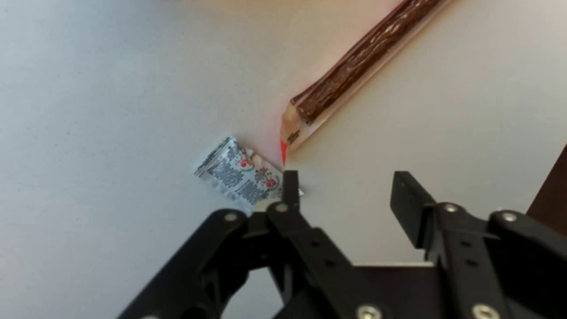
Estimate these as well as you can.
Need to know how much deeper the sachet at <239, 173> is than point <88, 149>. Round it. Spell it out.
four centimetres
Need to know how much deeper point <526, 188> is than point <133, 124>. Round it. Spell it out.
sixteen centimetres
Need to know how much deeper point <313, 180> is than point <529, 221>. Round it. Spell it out.
fourteen centimetres
Need to know how much deeper point <394, 95> is than point <205, 64>. Round it. Spell it out.
five centimetres
how far away is point <88, 149> from the sachet at <239, 173>
Round it. Spell it out.
nine centimetres
